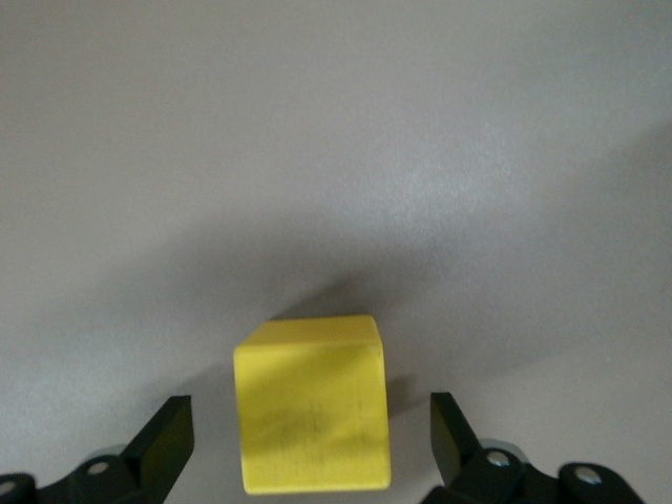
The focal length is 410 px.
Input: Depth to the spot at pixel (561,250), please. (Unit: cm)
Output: approx. 17.8 centimetres
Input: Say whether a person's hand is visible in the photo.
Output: No, it isn't.
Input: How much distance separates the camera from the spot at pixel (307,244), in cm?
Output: approx. 18.1 centimetres
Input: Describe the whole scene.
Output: A yellow block sits on a plain grey surface, with soft shadows around it. Two black gripper fingers with metal screws reach in from the bottom corners, one on each side of the block.
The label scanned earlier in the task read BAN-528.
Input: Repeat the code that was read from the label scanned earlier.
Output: BAN-528
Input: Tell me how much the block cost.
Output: Can't tell from the photo.
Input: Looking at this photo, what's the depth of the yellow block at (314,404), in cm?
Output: approx. 14.0 centimetres
